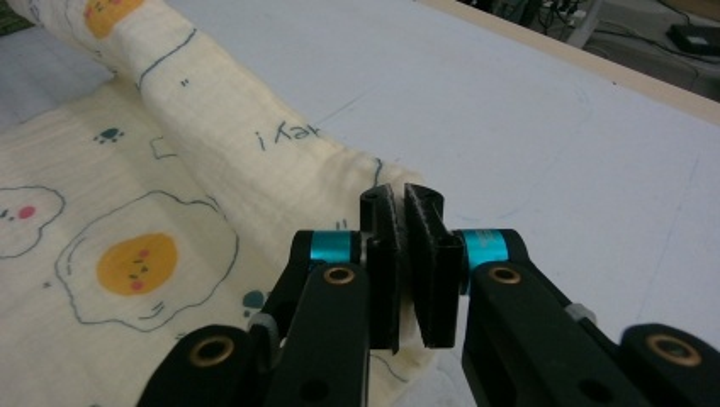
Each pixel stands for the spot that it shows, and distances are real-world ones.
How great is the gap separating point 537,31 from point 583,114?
172.9 centimetres

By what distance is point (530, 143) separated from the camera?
9.72 inches

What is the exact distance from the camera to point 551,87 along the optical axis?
288 millimetres

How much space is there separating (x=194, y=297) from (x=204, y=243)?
3.0cm

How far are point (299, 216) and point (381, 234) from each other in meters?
0.066

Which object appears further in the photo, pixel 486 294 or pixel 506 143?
pixel 506 143

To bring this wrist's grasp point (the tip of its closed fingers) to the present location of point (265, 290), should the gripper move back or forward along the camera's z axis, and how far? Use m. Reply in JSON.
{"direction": "forward", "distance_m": 0.063}

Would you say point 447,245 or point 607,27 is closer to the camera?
point 447,245

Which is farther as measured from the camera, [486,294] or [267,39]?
[267,39]

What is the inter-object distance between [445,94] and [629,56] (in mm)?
1796

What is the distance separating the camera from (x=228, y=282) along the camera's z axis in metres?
0.177

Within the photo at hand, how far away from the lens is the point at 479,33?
337mm

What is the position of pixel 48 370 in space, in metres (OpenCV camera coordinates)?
(-0.127, 0.069, 0.150)

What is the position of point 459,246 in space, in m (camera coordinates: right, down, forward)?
(0.021, 0.009, 0.076)

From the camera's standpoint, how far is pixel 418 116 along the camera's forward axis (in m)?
0.260

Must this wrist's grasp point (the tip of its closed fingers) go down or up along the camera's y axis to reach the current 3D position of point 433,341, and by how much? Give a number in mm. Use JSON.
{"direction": "down", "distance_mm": 24}

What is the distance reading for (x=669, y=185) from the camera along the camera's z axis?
228mm

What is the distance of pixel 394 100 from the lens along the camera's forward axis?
0.270 meters

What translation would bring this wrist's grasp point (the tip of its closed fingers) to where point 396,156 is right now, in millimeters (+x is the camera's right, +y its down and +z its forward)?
(14, -36, 121)

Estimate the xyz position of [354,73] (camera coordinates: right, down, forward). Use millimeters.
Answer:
(-4, -101, 289)

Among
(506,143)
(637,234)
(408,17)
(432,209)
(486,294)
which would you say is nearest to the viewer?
(486,294)

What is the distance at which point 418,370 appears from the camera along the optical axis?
15.3 cm

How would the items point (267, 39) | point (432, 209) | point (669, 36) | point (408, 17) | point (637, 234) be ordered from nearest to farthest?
point (432, 209), point (637, 234), point (267, 39), point (408, 17), point (669, 36)

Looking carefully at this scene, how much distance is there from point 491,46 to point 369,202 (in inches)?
11.27

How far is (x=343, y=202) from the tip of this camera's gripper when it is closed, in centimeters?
2.7

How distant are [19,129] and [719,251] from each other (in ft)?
1.387

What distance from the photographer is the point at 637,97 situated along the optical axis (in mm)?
285
